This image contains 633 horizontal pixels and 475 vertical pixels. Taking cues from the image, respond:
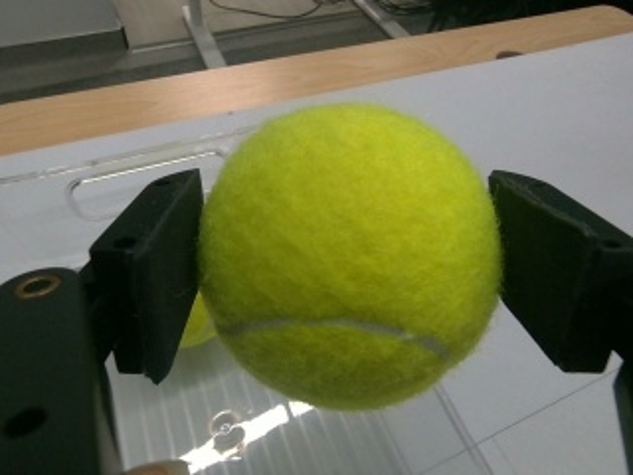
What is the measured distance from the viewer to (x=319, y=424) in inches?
8.52

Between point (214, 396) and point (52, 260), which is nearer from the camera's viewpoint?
point (214, 396)

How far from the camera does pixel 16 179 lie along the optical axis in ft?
0.681

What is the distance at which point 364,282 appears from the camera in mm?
71

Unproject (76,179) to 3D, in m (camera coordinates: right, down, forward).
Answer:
(-0.122, -0.030, 0.217)

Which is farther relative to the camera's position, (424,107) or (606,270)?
(424,107)

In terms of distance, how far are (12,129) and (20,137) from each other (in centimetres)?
1.4

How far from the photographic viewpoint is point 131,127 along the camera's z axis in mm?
382

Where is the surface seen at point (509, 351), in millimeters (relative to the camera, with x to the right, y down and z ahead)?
(113, 67, 250)

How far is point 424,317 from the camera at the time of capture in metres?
0.075

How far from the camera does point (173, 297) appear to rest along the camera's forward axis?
0.285 ft

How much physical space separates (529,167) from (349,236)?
334mm

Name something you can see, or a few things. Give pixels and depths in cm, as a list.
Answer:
- ball [351, 254]: 7.1 cm

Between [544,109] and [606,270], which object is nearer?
[606,270]

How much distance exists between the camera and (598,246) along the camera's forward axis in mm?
75

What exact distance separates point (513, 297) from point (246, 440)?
0.161m

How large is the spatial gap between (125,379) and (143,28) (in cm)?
188.8

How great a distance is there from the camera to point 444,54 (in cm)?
49.9
